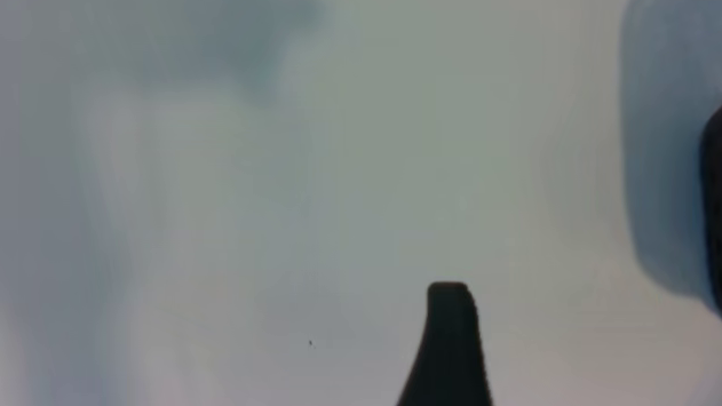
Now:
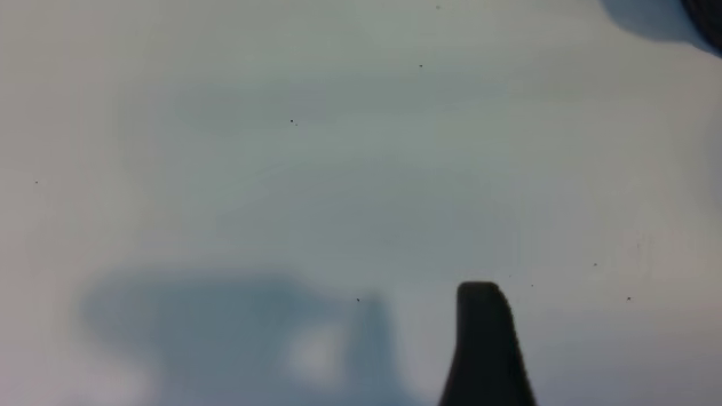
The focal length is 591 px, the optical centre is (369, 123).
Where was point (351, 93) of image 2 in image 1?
[354, 358]
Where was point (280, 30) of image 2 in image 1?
[294, 272]
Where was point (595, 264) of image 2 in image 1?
out of view
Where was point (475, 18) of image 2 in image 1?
[481, 283]
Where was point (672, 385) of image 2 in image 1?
out of view
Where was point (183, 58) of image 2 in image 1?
[194, 297]
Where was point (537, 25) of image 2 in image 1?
[535, 299]
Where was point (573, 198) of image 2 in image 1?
out of view
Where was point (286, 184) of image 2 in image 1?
out of view
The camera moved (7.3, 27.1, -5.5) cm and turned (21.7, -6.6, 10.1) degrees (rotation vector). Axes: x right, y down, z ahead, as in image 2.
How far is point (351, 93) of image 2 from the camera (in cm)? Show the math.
Same point in image 1: (354, 358)
Lens distortion: small
Corrected for the turn = (354, 358) rotated by (-21.7, 6.6, -10.1) degrees = (506, 676)
Disparity in y = 676 - 93 = 583 px
Pixels from centre = 676 - 123 = 553 px
Depth = (focal length × move down - pixels from centre × move ahead) / disparity = (591 × 27.1 - 553 × (-5.5)) / 583 = (16016.1 - (-3041.5)) / 583 = 19057.6 / 583 = 32.7 cm
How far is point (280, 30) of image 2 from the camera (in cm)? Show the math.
Same point in image 1: (294, 272)
Lens distortion: small
Corrected for the turn = (294, 272) rotated by (-21.7, 6.6, -10.1) degrees = (410, 555)
Disparity in y = 555 - 30 = 525 px
Pixels from centre = 555 - 123 = 432 px
Depth = (focal length × move down - pixels from centre × move ahead) / disparity = (591 × 27.1 - 432 × (-5.5)) / 525 = (16016.1 - (-2376)) / 525 = 18392.1 / 525 = 35.0 cm
